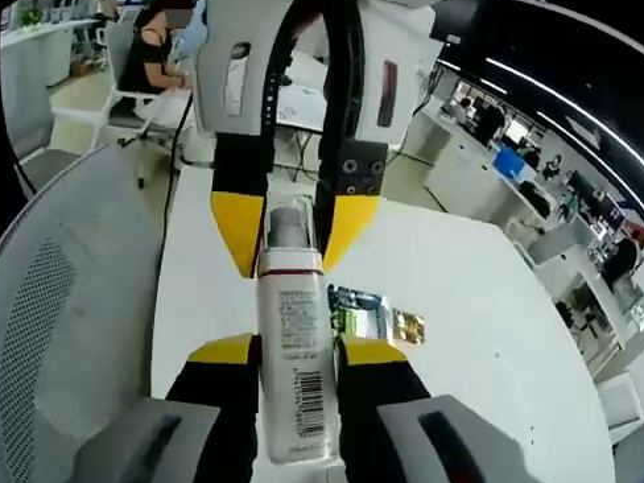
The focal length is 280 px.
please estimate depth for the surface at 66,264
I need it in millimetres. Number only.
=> 178
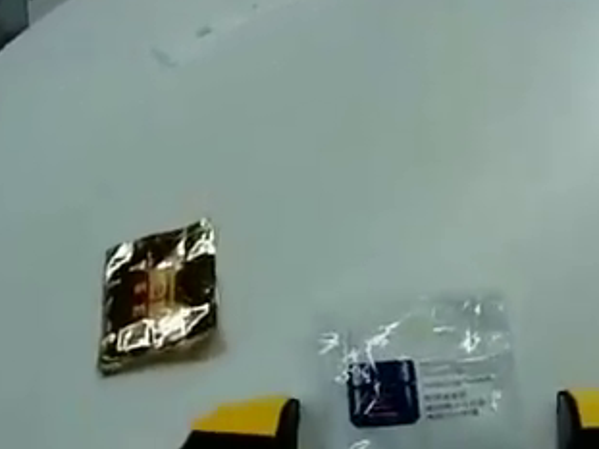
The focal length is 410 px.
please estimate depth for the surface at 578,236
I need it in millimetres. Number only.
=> 134
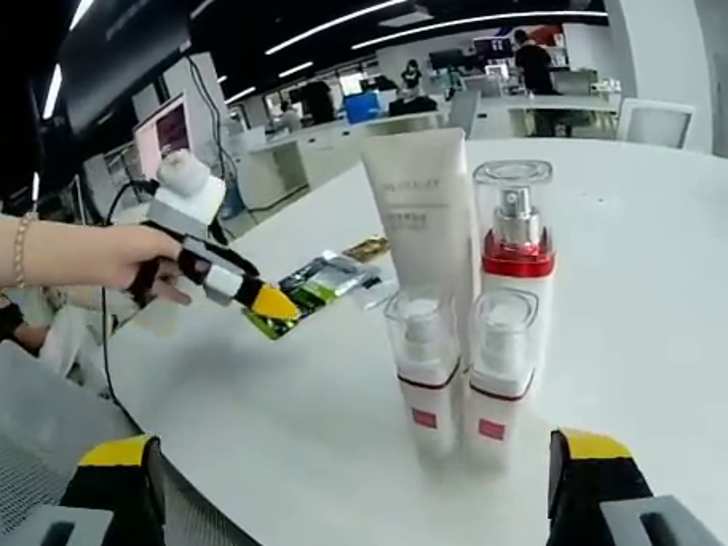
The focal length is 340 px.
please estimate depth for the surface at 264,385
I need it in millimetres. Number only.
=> 300
